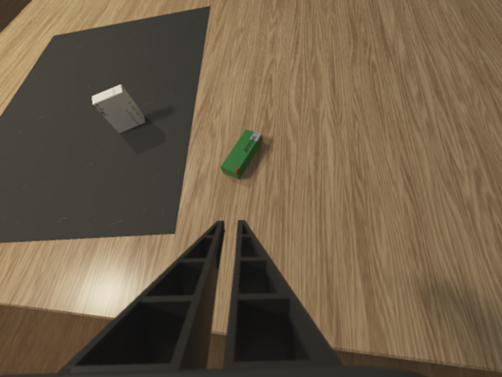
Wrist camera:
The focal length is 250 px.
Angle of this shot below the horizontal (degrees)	60°
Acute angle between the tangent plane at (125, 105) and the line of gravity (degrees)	0°
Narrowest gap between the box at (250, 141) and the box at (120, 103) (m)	0.149 metres
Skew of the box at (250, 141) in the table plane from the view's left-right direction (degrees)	61°
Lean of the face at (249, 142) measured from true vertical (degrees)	89°
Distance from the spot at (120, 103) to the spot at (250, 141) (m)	0.175 metres
